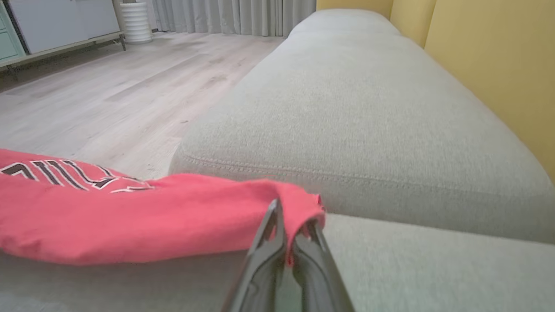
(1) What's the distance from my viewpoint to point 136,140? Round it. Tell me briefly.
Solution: Looks like 115 centimetres.
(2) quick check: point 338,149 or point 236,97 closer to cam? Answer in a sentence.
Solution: The closer one is point 338,149.
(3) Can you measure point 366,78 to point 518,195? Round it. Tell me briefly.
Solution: Estimated: 34 centimetres.
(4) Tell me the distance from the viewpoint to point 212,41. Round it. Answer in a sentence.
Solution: That's 305 centimetres.
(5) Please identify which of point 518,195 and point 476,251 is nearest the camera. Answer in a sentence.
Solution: Point 476,251 is the nearer one.
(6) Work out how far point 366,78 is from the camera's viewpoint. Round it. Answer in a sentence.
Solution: Point 366,78 sits about 56 centimetres away.
